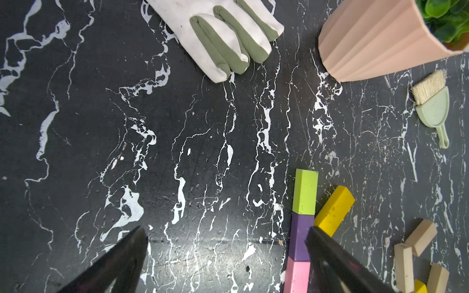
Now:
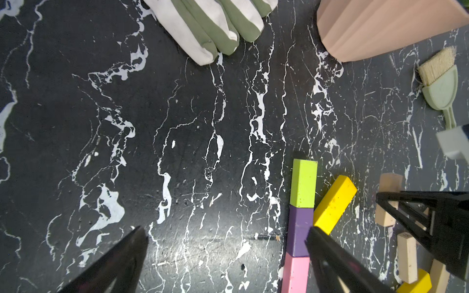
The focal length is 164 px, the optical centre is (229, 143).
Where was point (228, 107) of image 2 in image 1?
[238, 120]
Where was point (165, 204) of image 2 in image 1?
[180, 205]
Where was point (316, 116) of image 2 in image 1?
[317, 130]
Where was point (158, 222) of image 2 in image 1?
[173, 222]
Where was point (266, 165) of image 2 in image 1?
[271, 173]
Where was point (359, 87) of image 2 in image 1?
[357, 104]
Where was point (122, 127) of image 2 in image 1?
[145, 135]
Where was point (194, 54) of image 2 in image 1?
[210, 72]
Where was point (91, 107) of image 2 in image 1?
[120, 117]
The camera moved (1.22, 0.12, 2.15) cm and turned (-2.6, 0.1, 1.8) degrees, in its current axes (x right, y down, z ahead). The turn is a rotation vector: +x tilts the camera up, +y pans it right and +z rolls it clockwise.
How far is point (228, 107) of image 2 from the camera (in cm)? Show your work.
Match in image 1: (238, 120)
Lens distortion: small
Corrected for the turn = (238, 120) rotated by (2.6, -0.1, -1.8) degrees = (237, 112)
Parallax in x = 237 - 228 = 9 px, too small to triangulate
Depth ~ 20.7 cm
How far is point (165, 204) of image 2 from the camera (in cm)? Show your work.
Match in image 1: (180, 205)
Lens distortion: small
Corrected for the turn = (180, 205) rotated by (2.6, -0.1, -1.8) degrees = (182, 198)
Parallax in x = 182 - 165 = 17 px
Pixels from centre = 182 - 229 = -47 px
Depth = (focal length * move right - pixels from centre * move ahead) / parallax = (164 * 1.22 - (-47) * 2.15) / 17 = (200.08 - (-101.05)) / 17 = 301.13 / 17 = 17.7 cm
